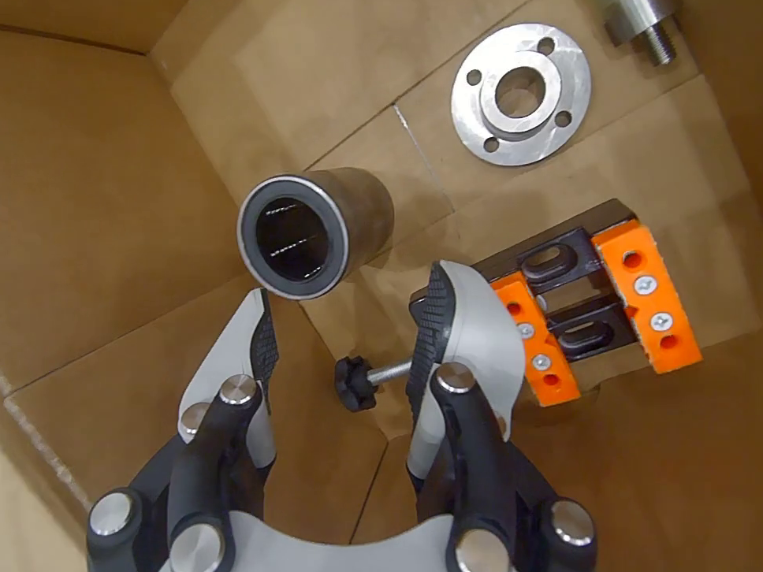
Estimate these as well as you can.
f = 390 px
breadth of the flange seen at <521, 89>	2.4 inches
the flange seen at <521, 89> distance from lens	6.9 inches
